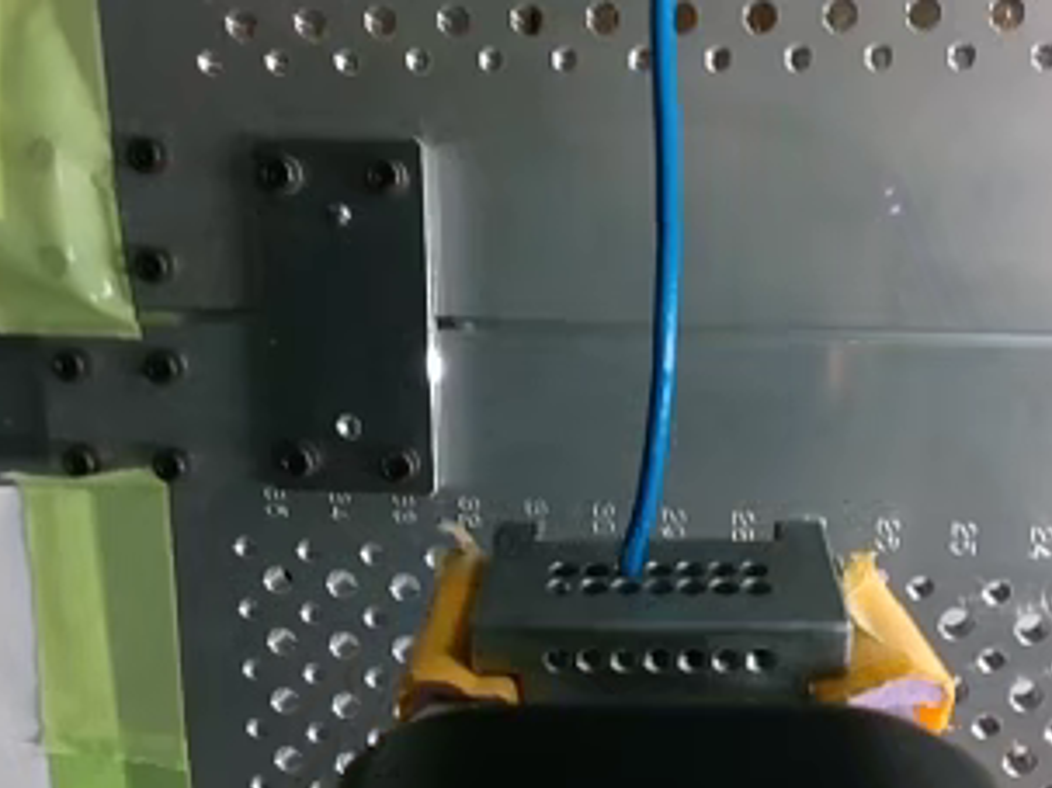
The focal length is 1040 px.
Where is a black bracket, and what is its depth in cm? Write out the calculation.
Pixel: (341, 314)
Opposite edges: (338, 140), (338, 491)
Apparent size = 491 - 140 = 351 px
Actual size ≈ 9.8 cm
Depth = focal length × actual size / apparent size = 1040 × 9.8 / 351 = 29.0 cm
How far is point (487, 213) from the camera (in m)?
0.286
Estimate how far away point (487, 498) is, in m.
0.304
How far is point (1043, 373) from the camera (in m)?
0.274
